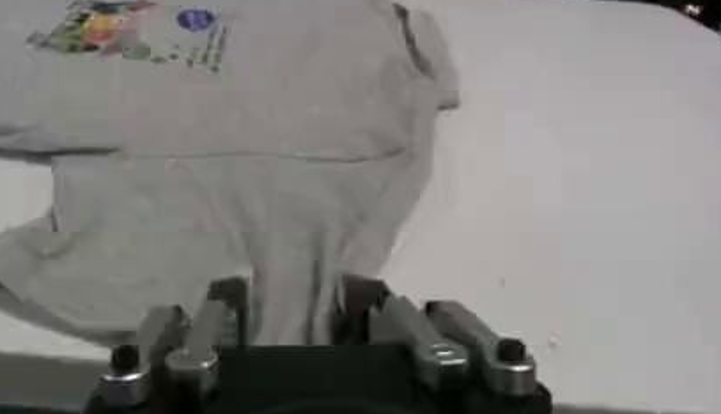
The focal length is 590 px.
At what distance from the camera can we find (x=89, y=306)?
23.6cm

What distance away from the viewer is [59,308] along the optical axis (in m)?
0.232

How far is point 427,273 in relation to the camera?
303 millimetres

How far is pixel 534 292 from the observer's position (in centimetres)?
30.5
